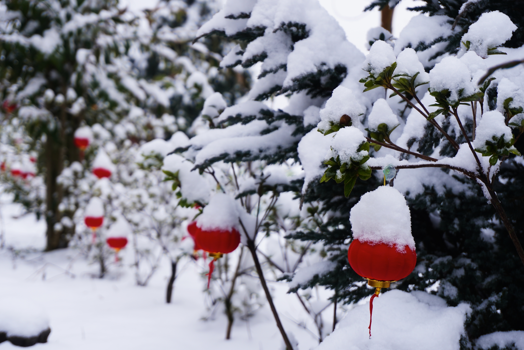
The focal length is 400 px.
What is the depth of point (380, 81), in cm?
46.4
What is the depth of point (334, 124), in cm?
46.5
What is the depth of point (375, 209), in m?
0.442
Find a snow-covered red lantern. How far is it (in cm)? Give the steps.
Position in the image: (382, 239)
Edges: (370, 336), (383, 186)
Span in pixels = sqrt((383 - 370)^2 + (336 - 186)^2) = 151 px
True span ≈ 16.7 cm
Distance = focal length * true span / span in pixels = 400 * 16.7 / 151 = 44.2 cm
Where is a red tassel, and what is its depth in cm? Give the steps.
Position in the image: (371, 311)
Edges: (369, 338), (373, 293)
Span in pixels = sqrt((373 - 369)^2 + (338 - 293)^2) = 45 px
True span ≈ 5.2 cm
Distance = focal length * true span / span in pixels = 400 * 5.2 / 45 = 46.2 cm
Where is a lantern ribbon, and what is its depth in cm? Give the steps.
Position in the image: (371, 306)
Edges: (369, 338), (377, 286)
Span in pixels = sqrt((377 - 369)^2 + (338 - 286)^2) = 53 px
True span ≈ 6.2 cm
Distance = focal length * true span / span in pixels = 400 * 6.2 / 53 = 46.8 cm
